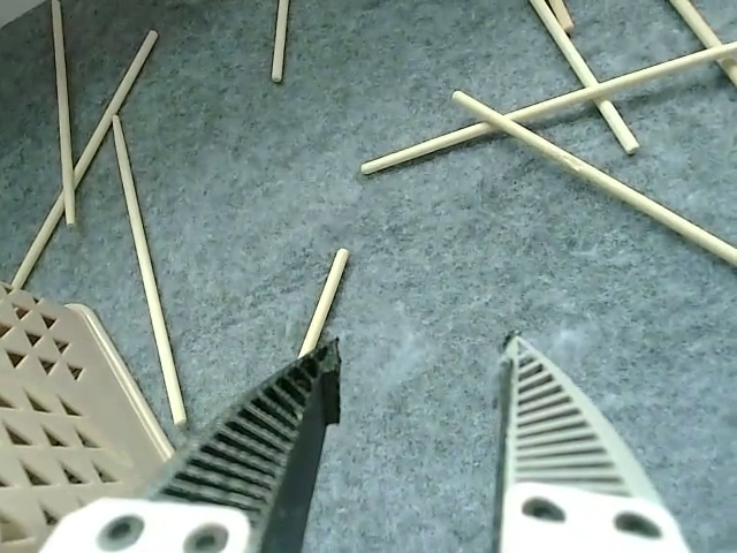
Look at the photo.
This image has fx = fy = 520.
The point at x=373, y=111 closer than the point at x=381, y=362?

no

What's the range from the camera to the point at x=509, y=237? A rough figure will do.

The point at x=509, y=237 sits about 235 mm away.

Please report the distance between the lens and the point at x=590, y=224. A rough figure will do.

Looks like 231 mm.

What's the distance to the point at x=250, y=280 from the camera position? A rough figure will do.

The depth is 246 mm.

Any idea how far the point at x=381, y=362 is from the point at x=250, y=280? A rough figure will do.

It comes to 73 mm.

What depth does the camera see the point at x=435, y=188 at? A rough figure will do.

The camera is 247 mm from the point at x=435, y=188.

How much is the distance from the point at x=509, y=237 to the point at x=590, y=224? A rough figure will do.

It comes to 35 mm.

